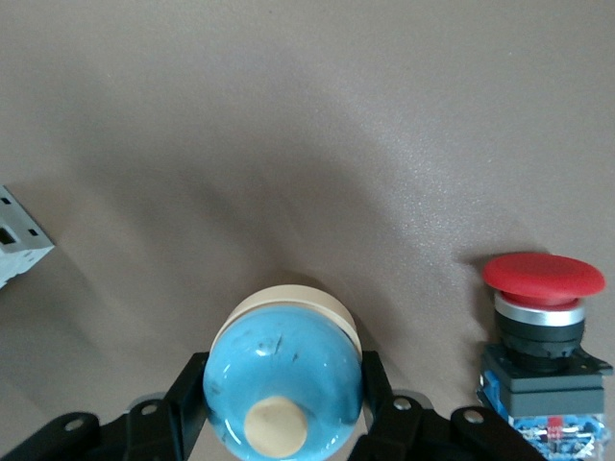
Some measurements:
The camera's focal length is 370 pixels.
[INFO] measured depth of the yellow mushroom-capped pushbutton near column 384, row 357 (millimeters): Not found.
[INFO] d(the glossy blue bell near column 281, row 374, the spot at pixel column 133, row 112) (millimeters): 121
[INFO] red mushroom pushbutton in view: Yes.
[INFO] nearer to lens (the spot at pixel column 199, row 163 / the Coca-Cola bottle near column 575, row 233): Coca-Cola bottle not found.
